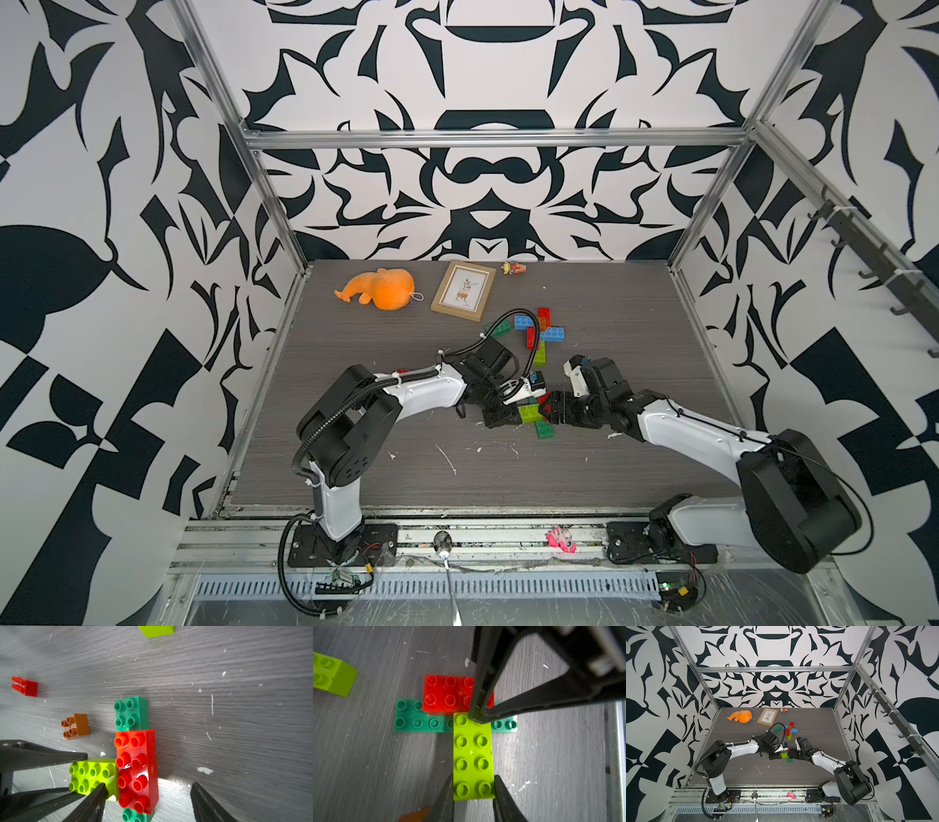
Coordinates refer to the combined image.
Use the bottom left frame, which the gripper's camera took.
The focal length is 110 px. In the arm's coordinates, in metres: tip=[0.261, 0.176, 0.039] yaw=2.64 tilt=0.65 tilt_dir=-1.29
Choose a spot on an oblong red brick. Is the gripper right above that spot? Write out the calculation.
Oblong red brick: at (137, 767)
Spot straight below the gripper: (151, 787)
Error right in the image ≈ -0.009 m
Error up in the image ≈ 0.018 m
Image right, in the arm's axes = (cos(yaw), sin(yaw)) = (cos(2.64), sin(2.64)) = (-0.877, 0.481)
Image up, in the arm's axes = (-sin(yaw), cos(yaw)) = (-0.481, -0.877)
Move = error right * image right + error up * image up = -0.009 * (-0.877, 0.481) + 0.018 * (-0.481, -0.877) = (-0.001, -0.020) m
Goal = tip + move = (0.261, 0.176) + (-0.001, -0.020) = (0.260, 0.156) m
Distance to move = sqrt((-0.001)^2 + (-0.020)^2) = 0.02002 m
Lined up (within 0.02 m)? 0.02002 >= 0.02, so no
